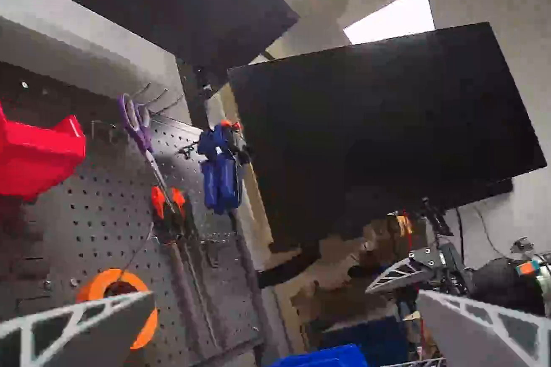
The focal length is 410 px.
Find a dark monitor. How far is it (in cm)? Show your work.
Location: (357, 132)
Opposite edges: (367, 43), (412, 211)
Size in pixels = √((412 − 367)² + (211 − 43)²) = 174 px
Real size ≈ 35.8 cm
Distance from the camera = focal length × real size / size in pixels = 410 × 35.8 / 174 = 84.4 cm
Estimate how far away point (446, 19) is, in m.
2.467
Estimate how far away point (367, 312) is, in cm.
127.4
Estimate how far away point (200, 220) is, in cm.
85.6
